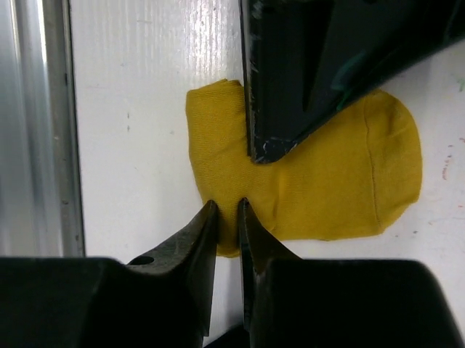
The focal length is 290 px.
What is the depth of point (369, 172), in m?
0.149
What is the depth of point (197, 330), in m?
0.081
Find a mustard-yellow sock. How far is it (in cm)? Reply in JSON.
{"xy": [341, 181], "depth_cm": 15.3}
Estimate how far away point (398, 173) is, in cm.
14.6
